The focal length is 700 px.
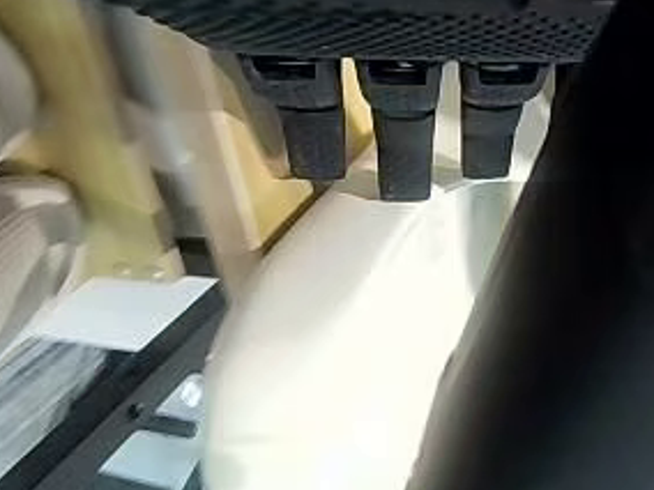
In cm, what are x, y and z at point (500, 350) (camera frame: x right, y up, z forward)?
(1.4, -0.9, 5.7)

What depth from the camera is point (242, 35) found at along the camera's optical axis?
0.081 meters

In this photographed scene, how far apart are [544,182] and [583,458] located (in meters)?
0.022

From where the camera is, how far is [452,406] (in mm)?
63

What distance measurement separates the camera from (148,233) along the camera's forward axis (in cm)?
53.9

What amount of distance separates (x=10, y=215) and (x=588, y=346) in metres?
0.463

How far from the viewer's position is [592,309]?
4.9 cm

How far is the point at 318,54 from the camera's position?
88mm

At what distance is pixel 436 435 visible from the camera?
6.7 centimetres

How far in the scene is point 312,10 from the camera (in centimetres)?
7.1

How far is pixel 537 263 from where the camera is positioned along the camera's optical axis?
5.3 cm

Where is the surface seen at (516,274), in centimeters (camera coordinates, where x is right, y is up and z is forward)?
(1.5, -0.3, 5.5)

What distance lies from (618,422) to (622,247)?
1.4 cm

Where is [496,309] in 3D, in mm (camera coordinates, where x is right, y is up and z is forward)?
(14, -6, 58)

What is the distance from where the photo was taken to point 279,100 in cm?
13.2
